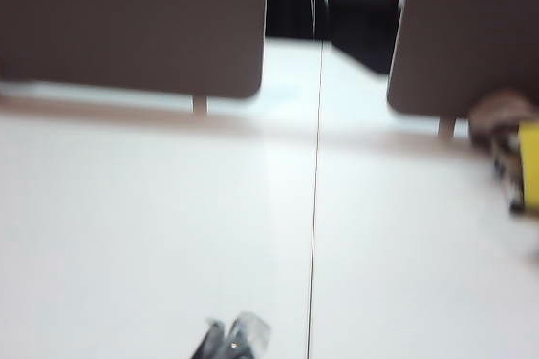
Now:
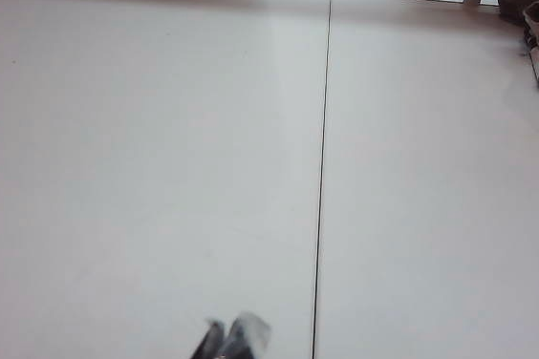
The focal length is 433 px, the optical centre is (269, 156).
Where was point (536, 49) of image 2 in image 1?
[506, 177]
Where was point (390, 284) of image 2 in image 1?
out of view
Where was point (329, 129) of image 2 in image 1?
[318, 253]
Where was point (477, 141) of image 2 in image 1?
[456, 267]
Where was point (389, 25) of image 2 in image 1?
[372, 153]
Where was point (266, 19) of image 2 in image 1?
[260, 146]
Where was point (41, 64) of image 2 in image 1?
[53, 188]
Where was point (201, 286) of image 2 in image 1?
out of view
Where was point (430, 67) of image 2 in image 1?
[410, 193]
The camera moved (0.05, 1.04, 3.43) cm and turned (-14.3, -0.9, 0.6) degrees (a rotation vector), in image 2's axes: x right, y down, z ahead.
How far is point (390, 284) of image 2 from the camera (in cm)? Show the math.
In image 1: out of view, so can't triangulate
Estimated depth ≈ 24.3 cm
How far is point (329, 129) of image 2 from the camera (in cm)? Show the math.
In image 1: (318, 253)
Lens distortion: small
Corrected for the turn = (318, 253) rotated by (14.3, 0.9, -0.6) degrees = (324, 143)
Parallax in y = 143 - 129 = 14 px
Pixels from centre = 143 - 156 = -13 px
Depth = (focal length × move down - pixels from centre × move ahead) / parallax = (433 × 1.04 - (-13) × 3.43) / 14 = (450.32 - (-44.59)) / 14 = 494.91 / 14 = 35.4 cm
